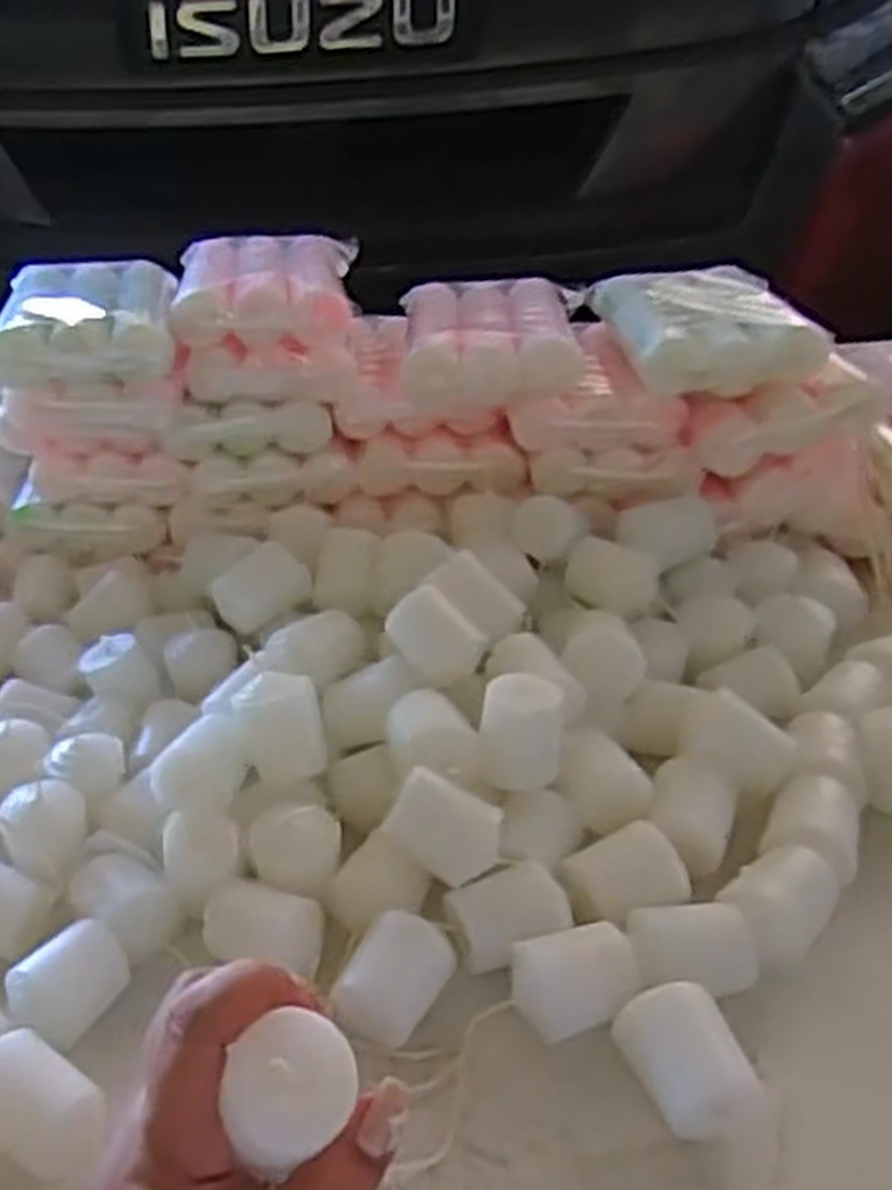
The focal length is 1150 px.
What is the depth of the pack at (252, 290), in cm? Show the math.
Endpoints: (170, 312), (350, 302)
True size ~ 11.3 cm
Apparent size = sqrt((350 - 170)**2 + (312 - 302)**2) = 180 px
Distance = focal length * true size / apparent size = 1150 * 11.3 / 180 = 72.2 cm
